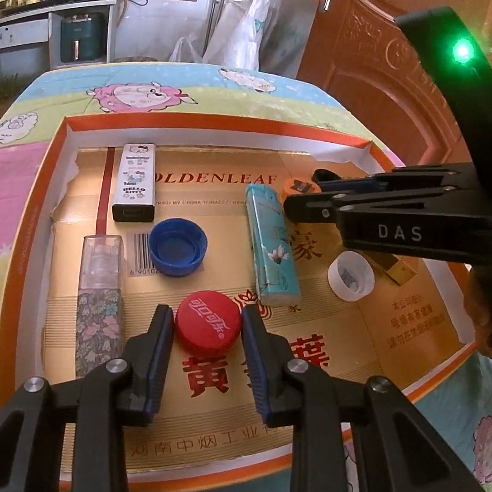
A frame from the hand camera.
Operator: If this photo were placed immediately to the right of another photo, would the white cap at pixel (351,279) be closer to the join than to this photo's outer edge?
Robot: no
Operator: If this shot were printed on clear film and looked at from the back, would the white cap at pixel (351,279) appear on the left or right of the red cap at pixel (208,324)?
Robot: left
